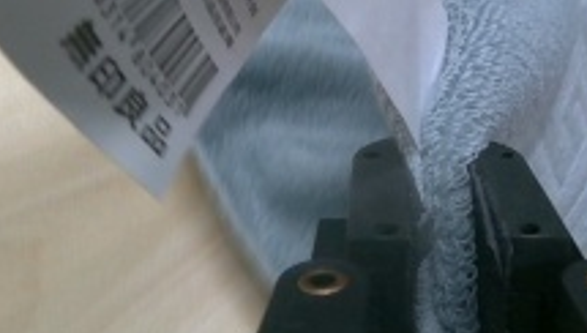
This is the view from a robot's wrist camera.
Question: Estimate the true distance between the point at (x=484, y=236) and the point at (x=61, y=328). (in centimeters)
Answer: 13.0 cm

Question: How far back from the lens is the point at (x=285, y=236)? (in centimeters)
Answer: 19.1 cm

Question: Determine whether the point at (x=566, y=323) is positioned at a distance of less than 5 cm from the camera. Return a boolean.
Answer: False

